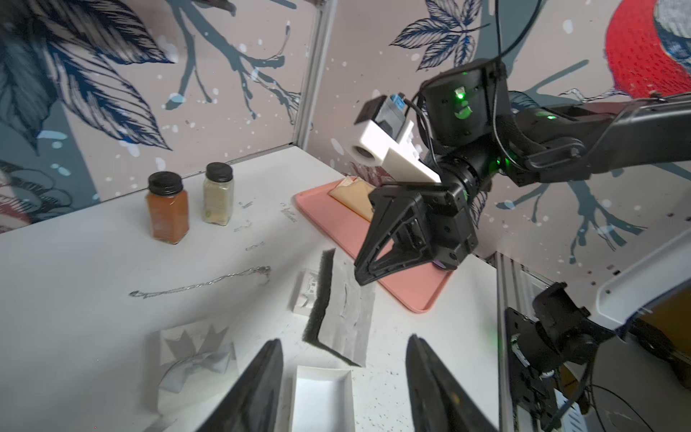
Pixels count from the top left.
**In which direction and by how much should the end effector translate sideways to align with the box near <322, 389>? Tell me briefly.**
Something like 28 millimeters left.

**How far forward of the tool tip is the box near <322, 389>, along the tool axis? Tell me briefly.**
121 millimeters.

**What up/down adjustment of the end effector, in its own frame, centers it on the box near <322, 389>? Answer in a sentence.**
Move the gripper 247 millimeters down.

